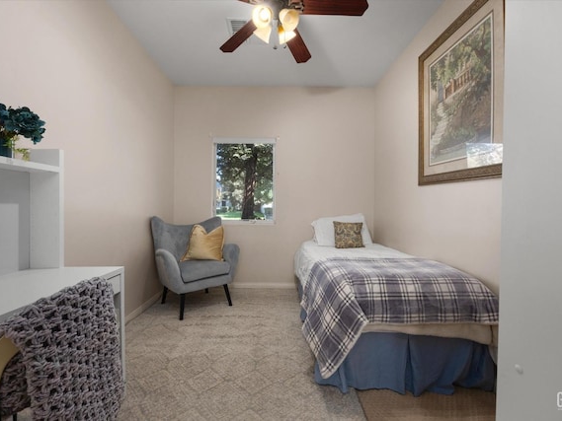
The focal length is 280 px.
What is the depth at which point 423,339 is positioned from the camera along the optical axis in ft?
5.35

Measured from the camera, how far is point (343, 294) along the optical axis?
1.60m

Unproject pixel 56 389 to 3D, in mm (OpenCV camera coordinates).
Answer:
(-594, 475, 728)

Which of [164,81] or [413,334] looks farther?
[164,81]

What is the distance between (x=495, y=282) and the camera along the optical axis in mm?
1707

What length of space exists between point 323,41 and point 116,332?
2924mm

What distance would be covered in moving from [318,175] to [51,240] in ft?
9.70

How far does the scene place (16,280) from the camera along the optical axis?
1.22m

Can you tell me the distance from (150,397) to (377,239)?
3.00 m

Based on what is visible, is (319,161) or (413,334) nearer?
(413,334)

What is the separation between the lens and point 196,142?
3.74m

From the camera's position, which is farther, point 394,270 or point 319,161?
point 319,161

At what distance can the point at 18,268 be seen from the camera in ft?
4.57

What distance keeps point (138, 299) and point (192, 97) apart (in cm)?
262

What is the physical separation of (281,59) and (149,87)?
1.47 meters

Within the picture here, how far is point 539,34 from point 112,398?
1.65 meters

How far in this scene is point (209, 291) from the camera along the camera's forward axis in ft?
11.8

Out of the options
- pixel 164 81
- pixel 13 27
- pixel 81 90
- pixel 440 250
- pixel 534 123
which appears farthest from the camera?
pixel 164 81

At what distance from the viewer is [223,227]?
139 inches

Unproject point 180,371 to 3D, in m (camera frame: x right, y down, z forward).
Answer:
(-0.67, 1.08, 1.85)

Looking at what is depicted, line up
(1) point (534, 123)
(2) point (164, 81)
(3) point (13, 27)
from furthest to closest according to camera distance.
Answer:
(2) point (164, 81) > (3) point (13, 27) > (1) point (534, 123)

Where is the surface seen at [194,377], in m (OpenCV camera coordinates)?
(-0.56, 1.08, 1.79)

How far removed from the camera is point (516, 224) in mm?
777
